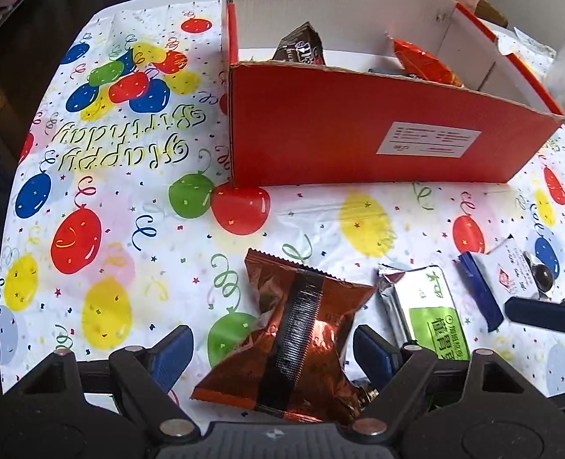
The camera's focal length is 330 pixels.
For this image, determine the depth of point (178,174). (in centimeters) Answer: 24.3 centimeters
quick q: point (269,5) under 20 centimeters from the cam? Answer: No
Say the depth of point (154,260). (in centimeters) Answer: 20.9 centimeters
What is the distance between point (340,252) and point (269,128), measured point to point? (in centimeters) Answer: 9.8 centimeters
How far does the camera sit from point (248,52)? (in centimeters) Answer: 33.5 centimeters
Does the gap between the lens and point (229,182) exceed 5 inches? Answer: Yes
